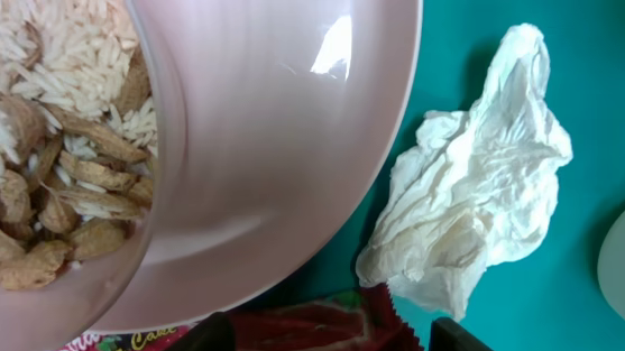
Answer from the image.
Query: wrist cam: the loose tissue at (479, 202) above or below the jaws' center line, how far
(in centimeters) Use a full sentence.
Result: Aligning the fingers with the loose tissue, as seen in the wrist camera, takes a vertical move of 2.3 cm up.
Query: does the gripper's pointing line pass within 2 cm of the pink bowl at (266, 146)
True or false?
Result: False
Query: How far above or below the gripper's pointing line is the red wrapper in the wrist camera image (centimeters)? Use a full sentence.
Result: In the gripper frame, the vertical correction needed to align with the red wrapper is 1.3 cm down.
Query: How much reach is still needed along the approach axis to get level with the pink bowl (centimeters)? Use a full sentence.
Result: In the pointing direction, the distance still to close between the jaws and the pink bowl is 4.5 cm.
Query: To center the gripper on the loose tissue, go left or right? Use a full sentence.
Result: Aligning the TCP with the loose tissue requires a shift to the right.
